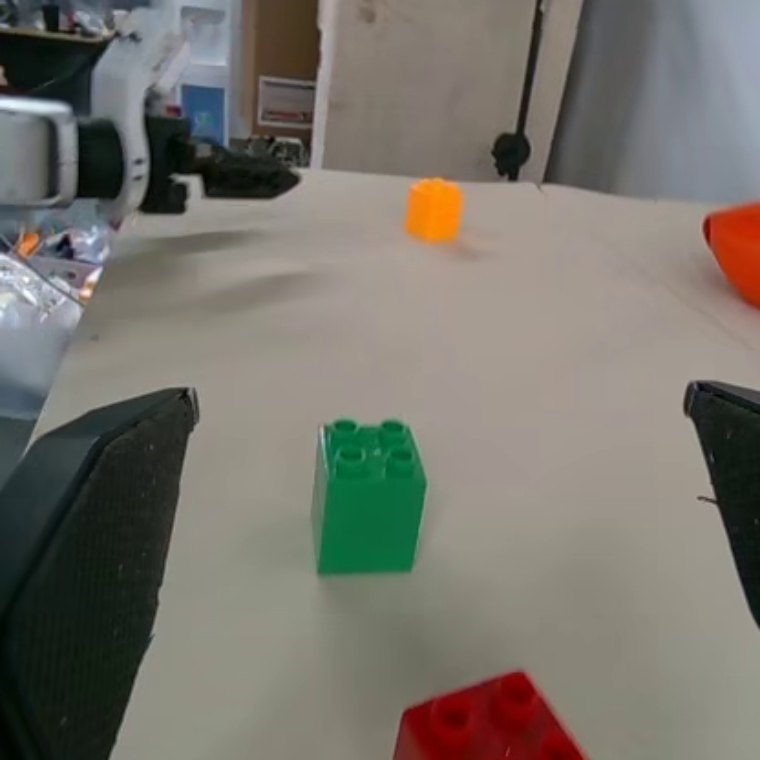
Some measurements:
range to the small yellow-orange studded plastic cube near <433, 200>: 55.3 centimetres
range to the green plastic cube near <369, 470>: 22.4 centimetres
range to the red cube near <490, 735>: 14.6 centimetres
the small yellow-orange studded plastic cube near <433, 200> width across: 4.2 centimetres
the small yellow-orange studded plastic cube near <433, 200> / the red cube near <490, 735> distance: 45.1 centimetres
